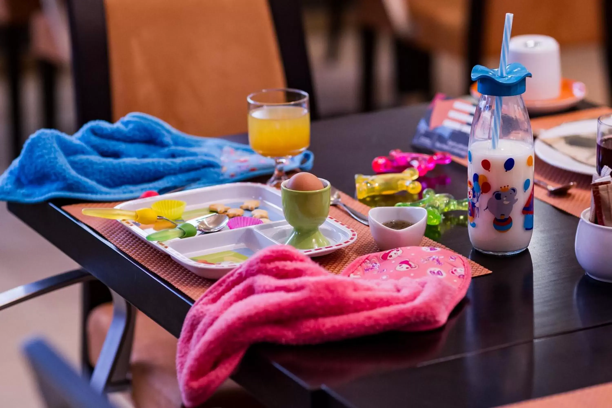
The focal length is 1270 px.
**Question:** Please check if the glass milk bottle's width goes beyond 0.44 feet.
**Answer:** no

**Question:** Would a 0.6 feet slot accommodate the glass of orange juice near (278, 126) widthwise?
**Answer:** yes

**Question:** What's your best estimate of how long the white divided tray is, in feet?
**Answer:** 0.8 feet or so.

